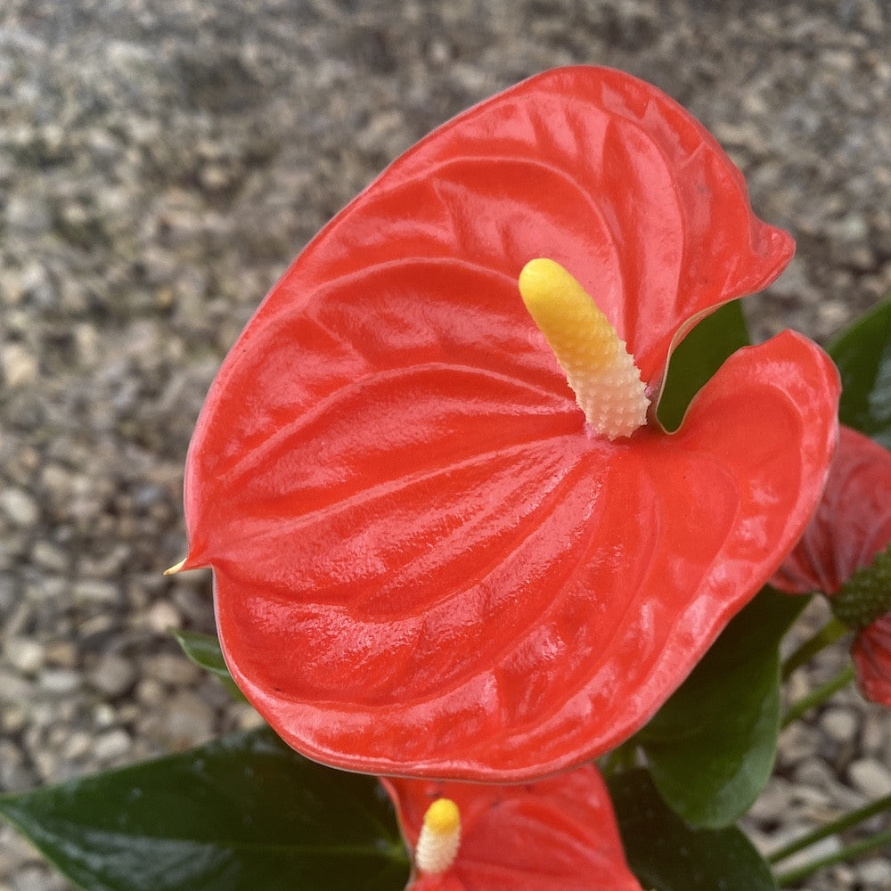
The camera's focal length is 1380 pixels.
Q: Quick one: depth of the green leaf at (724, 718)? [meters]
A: Close to 0.250 meters.
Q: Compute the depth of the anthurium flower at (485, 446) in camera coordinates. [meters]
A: It's about 0.218 meters away.
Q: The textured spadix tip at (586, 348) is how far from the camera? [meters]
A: The depth is 0.205 meters.
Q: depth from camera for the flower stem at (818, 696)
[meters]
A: That's 0.286 meters.
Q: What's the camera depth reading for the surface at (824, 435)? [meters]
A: About 0.184 meters.
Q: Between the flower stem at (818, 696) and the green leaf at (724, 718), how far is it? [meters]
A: Roughly 0.045 meters.
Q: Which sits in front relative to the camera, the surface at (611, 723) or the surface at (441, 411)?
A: Should be the surface at (611, 723).
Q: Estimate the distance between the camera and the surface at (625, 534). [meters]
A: It's 0.199 meters away.
